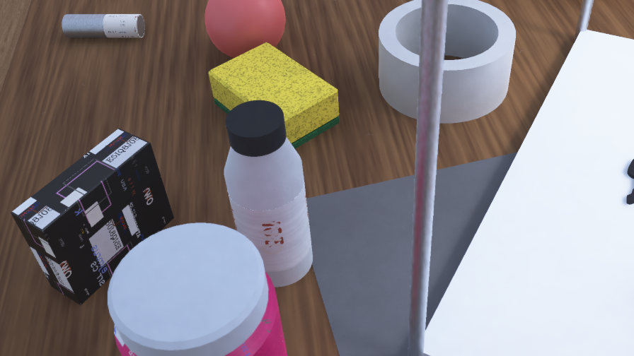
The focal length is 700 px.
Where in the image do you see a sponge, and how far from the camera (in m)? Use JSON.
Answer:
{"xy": [280, 87], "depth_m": 0.511}

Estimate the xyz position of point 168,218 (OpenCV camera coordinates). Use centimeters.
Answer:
(-9.9, 2.7, 46.3)

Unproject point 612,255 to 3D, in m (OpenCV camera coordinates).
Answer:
(0.172, 0.045, 0.408)

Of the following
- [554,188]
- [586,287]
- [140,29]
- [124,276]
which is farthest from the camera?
[140,29]

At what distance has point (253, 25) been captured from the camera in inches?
21.66

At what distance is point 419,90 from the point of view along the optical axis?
250 millimetres

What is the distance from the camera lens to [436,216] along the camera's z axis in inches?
17.84

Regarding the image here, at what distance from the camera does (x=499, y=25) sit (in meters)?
0.521

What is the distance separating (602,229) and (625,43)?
20.7 centimetres

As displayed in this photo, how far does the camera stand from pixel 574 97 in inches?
20.19

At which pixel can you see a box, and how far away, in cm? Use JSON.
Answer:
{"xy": [95, 214], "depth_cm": 40.3}

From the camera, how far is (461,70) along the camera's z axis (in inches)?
19.12

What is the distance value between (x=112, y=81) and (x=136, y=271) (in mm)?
366

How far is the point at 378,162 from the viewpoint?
1.620 ft

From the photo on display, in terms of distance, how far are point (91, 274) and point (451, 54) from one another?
1.099 feet

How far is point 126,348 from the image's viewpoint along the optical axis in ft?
0.832

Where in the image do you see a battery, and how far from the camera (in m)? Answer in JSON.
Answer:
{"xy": [103, 25], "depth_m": 0.621}

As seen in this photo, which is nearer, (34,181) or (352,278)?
(352,278)

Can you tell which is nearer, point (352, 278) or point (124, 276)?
point (124, 276)

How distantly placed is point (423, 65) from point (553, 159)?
259 mm
